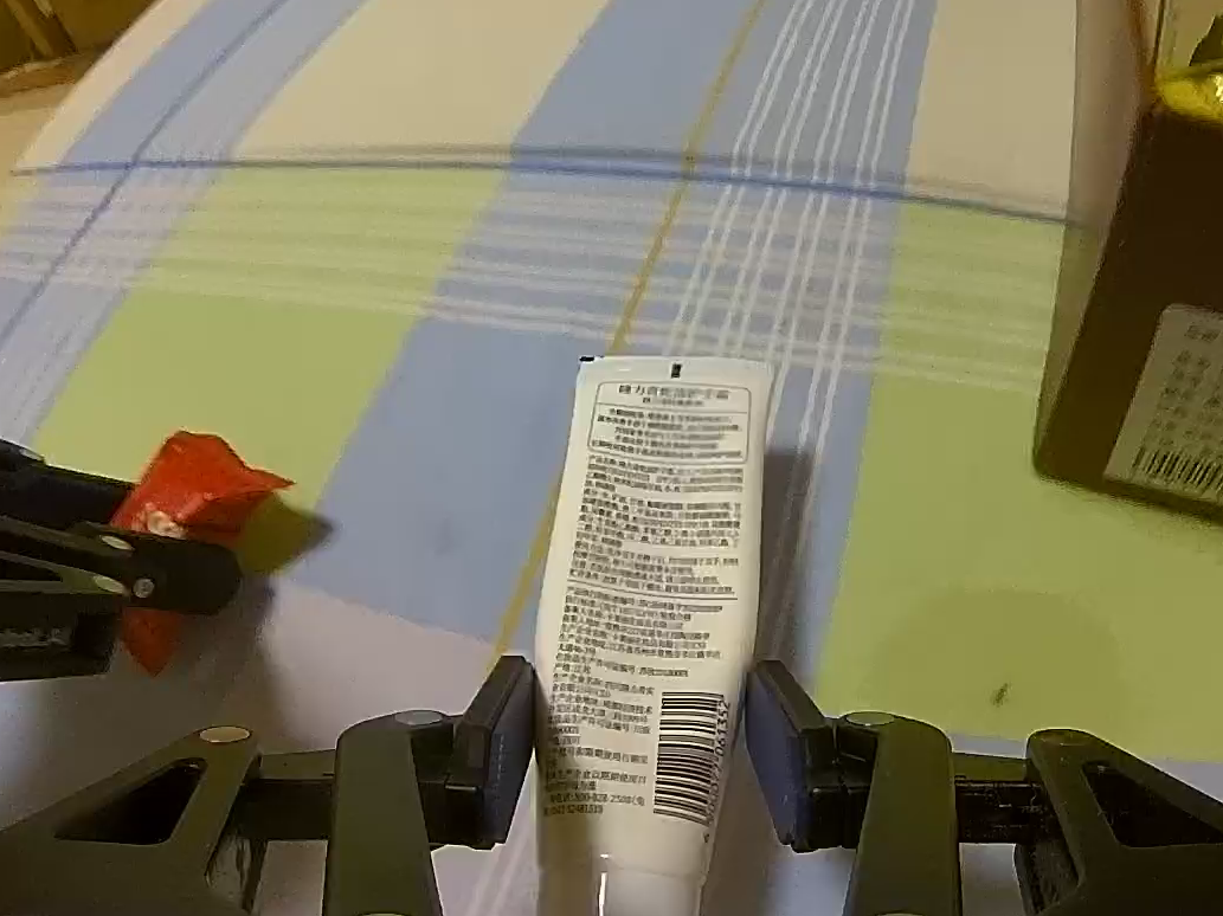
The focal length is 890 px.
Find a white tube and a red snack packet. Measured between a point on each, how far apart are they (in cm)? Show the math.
White tube: pixel (652, 571), depth ≈ 15.6 cm
Red snack packet: pixel (192, 490), depth ≈ 21.3 cm
Offset across the image ≈ 12.1 cm
Depth offset = 21.3 - 15.6 = 5.7 cm
Straight-line distance = sqrt(offset across the image^2 + depth offset^2) = sqrt(12.1^2 + 5.7^2) = 13.4 cm
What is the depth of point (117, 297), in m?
0.323
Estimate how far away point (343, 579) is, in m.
0.233
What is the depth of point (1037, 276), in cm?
25.3
